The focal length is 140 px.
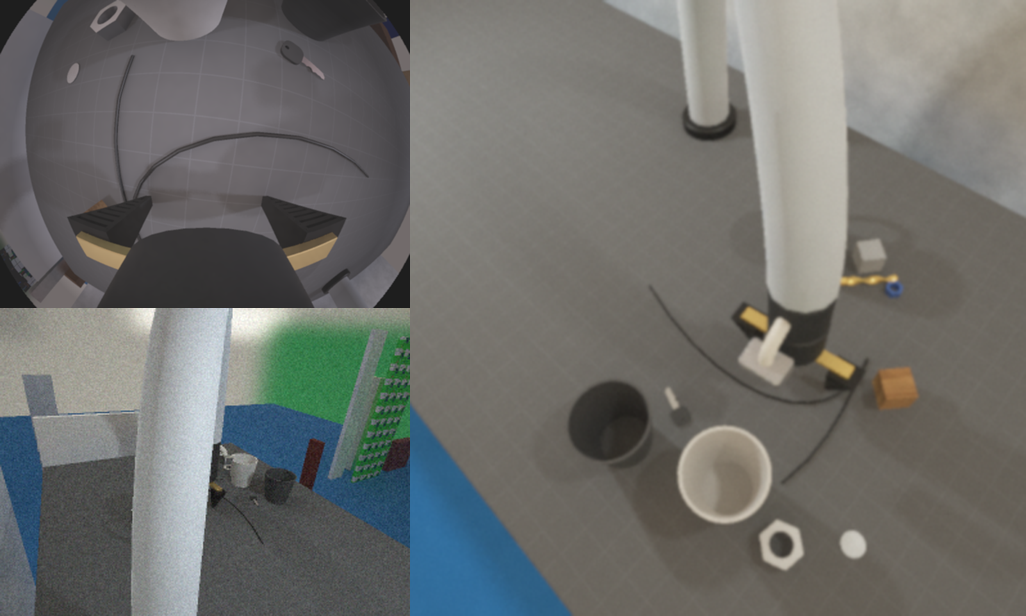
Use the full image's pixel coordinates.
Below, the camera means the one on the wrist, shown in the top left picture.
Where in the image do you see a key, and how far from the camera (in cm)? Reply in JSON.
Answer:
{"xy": [297, 57], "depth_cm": 8.1}

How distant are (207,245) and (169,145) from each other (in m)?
0.08

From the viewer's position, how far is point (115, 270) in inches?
5.57

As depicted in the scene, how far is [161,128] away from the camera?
100mm

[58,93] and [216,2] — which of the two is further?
[58,93]

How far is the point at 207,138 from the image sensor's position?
0.328 feet

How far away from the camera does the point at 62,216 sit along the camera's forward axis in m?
0.13

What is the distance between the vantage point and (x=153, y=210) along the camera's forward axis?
0.370 feet

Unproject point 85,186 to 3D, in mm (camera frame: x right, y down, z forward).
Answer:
(-132, 36, 114)

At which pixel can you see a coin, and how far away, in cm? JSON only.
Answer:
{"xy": [73, 73], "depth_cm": 9.0}

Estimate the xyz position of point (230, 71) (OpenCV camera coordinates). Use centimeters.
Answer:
(1.9, -6.0, 9.1)

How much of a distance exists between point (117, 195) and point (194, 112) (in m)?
0.10

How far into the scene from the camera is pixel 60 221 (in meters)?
0.13

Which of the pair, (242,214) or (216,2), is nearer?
(216,2)

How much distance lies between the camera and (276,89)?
0.09 metres

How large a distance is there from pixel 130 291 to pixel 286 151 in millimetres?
118

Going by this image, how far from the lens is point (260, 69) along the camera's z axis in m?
0.09

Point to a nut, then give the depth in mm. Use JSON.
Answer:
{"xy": [116, 25], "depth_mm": 71}
